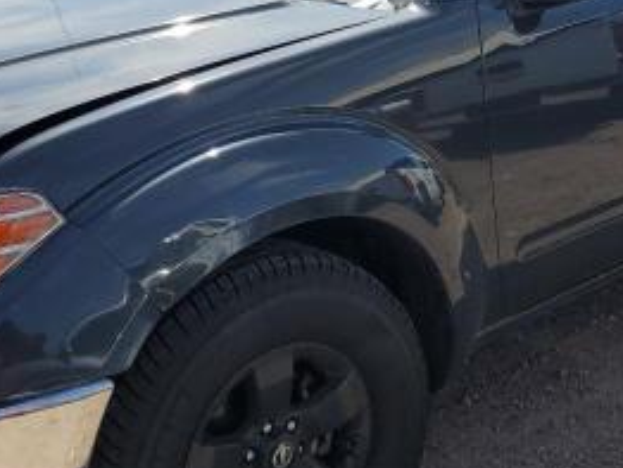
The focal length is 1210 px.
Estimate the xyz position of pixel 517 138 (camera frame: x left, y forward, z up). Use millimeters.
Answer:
(-500, 2915, 231)

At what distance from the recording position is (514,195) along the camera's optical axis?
294 cm

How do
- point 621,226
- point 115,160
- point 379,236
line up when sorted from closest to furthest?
1. point 115,160
2. point 379,236
3. point 621,226

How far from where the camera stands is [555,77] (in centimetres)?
296

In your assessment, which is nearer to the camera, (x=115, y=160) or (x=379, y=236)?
(x=115, y=160)

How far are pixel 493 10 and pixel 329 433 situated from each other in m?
1.05

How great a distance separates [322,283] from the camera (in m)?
2.51

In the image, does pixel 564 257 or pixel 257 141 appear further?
pixel 564 257

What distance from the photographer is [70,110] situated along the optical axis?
232 cm

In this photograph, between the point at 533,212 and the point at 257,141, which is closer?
the point at 257,141

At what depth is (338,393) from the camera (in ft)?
8.57

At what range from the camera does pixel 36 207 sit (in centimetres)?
219

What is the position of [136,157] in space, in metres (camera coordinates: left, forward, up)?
(0.33, 2.28, 0.14)

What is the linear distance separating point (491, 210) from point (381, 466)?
66 cm

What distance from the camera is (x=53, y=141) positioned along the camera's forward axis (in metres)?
2.24

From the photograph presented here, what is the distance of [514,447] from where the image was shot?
345cm

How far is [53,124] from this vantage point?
90.3 inches

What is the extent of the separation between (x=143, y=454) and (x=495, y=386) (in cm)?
174

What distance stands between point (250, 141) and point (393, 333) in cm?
56

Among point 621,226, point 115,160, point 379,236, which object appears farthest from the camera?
point 621,226

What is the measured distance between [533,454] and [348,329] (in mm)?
1089

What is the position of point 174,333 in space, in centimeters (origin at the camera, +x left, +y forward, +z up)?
(26, 230, -19)

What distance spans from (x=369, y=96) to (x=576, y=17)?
69cm
